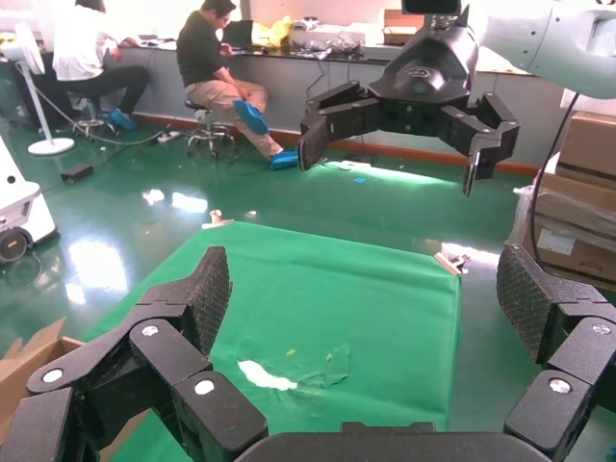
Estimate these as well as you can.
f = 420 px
distance camera the surface at (263, 290)
[m] A rough figure will do. Return JSON.
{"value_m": 0.8}
I want to know how far the surface at (98, 182) is from the camera. [m] A rough figure will do. Return JSON.
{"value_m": 2.9}
Quick one: the surface at (389, 168) nearer the lens than the surface at (551, 191)? Return JSON.
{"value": false}
Is the surface at (85, 269) nearer to the point the photo was taken from than the surface at (321, 35)? Return JSON.
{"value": true}
Say the depth of the surface at (142, 339). [m] A rough figure will do. Return JSON.
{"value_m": 0.1}
Length of the straight line joining the surface at (142, 339) and the surface at (551, 191)? [m] A rough figure will do. Return JSON.
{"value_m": 2.0}
